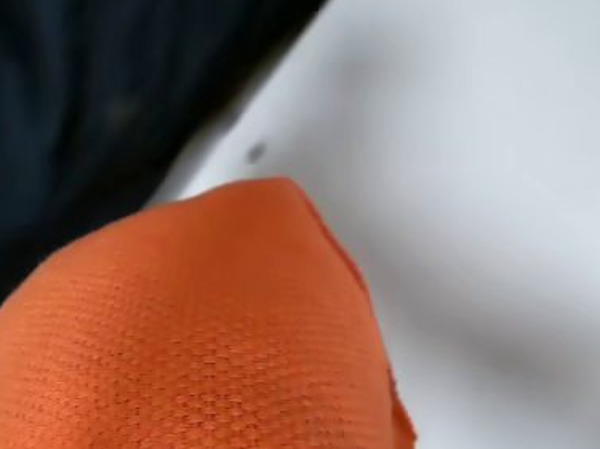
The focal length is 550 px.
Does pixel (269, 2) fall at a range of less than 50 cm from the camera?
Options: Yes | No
Yes
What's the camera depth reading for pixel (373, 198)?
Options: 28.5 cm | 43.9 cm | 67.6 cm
28.5 cm
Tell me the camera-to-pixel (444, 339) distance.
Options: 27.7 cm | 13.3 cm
27.7 cm
